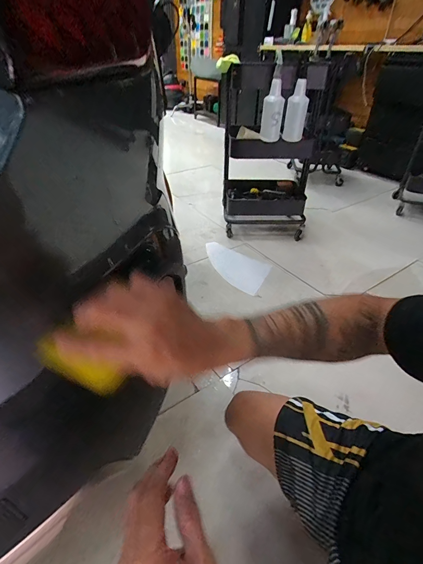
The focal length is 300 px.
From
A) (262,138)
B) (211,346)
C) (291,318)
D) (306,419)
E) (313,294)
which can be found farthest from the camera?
(262,138)

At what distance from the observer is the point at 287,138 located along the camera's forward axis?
1456mm

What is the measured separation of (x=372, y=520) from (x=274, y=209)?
4.641 ft

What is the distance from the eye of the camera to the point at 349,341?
0.326m

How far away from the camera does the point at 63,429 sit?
38.8 centimetres

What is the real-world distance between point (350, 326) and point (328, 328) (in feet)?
0.086

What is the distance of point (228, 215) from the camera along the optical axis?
1.694 meters

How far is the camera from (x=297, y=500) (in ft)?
1.660

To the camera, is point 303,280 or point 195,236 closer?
point 303,280

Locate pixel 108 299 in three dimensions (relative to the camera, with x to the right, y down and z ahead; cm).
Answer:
(-8.2, 1.4, 23.8)

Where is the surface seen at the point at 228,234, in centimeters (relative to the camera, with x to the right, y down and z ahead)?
(9.9, -27.1, 170.3)

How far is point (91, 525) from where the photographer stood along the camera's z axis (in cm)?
63.5

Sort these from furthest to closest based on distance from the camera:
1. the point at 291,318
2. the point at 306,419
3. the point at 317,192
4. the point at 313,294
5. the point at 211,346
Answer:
the point at 317,192 → the point at 313,294 → the point at 306,419 → the point at 291,318 → the point at 211,346

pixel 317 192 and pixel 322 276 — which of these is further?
pixel 317 192

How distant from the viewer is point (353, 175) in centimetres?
237.0

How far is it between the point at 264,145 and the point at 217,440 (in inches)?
48.48

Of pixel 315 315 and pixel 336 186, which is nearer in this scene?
pixel 315 315

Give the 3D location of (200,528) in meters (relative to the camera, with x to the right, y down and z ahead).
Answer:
(-0.009, 0.188, 0.229)

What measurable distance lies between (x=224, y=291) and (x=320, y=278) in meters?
0.421

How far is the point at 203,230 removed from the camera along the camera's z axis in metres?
1.635

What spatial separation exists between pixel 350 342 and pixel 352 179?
7.798 ft

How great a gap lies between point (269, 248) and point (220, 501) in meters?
1.142

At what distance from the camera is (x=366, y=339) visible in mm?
328
